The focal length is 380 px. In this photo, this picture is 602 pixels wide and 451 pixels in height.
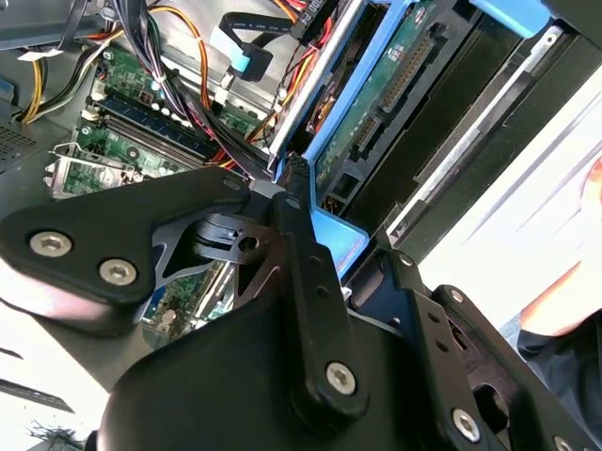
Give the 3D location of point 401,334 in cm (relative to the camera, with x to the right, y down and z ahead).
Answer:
(2.5, 2.7, 9.0)

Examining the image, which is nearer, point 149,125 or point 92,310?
point 92,310

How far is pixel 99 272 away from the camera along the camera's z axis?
64mm

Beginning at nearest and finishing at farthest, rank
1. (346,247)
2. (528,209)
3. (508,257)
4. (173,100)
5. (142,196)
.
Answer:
1. (142,196)
2. (346,247)
3. (173,100)
4. (528,209)
5. (508,257)

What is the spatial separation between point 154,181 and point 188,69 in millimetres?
263

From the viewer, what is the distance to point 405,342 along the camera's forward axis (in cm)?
8.7

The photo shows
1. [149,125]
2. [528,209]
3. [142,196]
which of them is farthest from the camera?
[528,209]

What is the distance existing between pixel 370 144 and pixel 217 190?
0.068 meters

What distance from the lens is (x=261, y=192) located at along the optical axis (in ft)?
0.399

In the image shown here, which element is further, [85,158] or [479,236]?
[479,236]

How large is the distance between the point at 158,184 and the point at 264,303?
0.134 feet

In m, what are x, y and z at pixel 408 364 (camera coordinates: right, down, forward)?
(0.024, 0.031, 0.082)

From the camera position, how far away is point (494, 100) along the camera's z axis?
176mm

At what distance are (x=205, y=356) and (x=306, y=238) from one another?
1.88 inches

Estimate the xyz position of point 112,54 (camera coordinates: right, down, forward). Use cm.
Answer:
(-15.3, -13.9, 30.3)

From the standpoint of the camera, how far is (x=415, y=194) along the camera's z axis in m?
0.204

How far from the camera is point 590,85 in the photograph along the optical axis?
33.3 centimetres

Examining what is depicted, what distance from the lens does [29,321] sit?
6.2cm

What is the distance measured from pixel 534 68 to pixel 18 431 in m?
2.530

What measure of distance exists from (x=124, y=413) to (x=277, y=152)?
17.2 centimetres

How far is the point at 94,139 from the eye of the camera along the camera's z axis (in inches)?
13.32

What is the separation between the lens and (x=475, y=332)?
0.102 m
